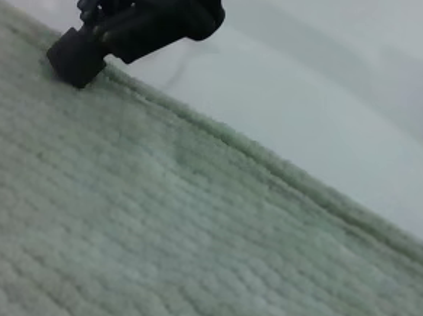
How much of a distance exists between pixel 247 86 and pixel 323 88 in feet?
0.201

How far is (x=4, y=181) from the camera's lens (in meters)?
0.348

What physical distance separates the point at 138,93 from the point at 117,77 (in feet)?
0.044

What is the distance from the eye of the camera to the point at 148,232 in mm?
361

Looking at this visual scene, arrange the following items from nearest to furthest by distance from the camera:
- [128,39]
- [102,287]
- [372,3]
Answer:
[102,287], [128,39], [372,3]

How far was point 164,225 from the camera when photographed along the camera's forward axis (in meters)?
0.369

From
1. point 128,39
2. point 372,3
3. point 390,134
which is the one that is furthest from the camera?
point 372,3

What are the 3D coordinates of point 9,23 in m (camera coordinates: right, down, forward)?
(-0.100, -0.066, 0.438)

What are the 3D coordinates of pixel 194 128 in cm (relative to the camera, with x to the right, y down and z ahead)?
(-0.9, -1.5, 43.4)

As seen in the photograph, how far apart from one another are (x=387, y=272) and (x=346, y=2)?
1.043ft

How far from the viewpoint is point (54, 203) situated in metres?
0.350

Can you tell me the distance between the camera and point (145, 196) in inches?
14.92

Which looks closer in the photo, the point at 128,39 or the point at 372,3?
the point at 128,39

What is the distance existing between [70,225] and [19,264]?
0.034 m

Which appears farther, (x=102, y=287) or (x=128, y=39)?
(x=128, y=39)

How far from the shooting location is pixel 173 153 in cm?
41.2

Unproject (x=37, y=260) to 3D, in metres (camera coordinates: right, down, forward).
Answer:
(-0.063, 0.037, 0.321)

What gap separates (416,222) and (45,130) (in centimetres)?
20.1

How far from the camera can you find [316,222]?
0.416m

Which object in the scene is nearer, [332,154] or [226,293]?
[226,293]

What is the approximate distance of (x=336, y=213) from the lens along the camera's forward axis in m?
0.430

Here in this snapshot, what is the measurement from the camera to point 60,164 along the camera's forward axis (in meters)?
0.372

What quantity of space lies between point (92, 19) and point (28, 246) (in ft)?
0.438
